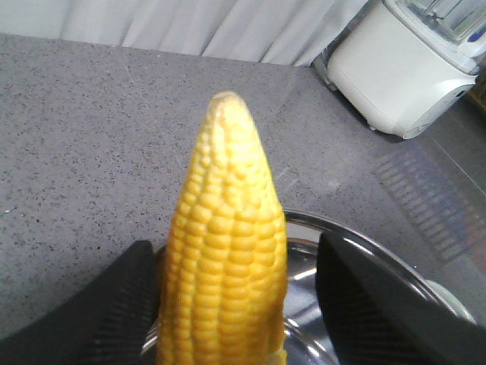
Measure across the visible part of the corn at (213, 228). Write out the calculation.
True span ≈ 3.2 cm
Edge pixels: (170, 228), (284, 229)
Apparent span = sqrt((284 - 170)^2 + (229 - 228)^2) = 114 px
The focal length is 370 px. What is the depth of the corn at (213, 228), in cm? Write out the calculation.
Depth = focal length * true span / apparent span = 370 * 3.2 / 114 = 10.4 cm
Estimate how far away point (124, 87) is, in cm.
41.5
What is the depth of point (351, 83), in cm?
65.9
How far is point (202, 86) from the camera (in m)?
0.49
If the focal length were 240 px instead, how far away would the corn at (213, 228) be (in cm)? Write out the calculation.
Depth = focal length * true span / apparent span = 240 * 3.2 / 114 = 6.7 cm
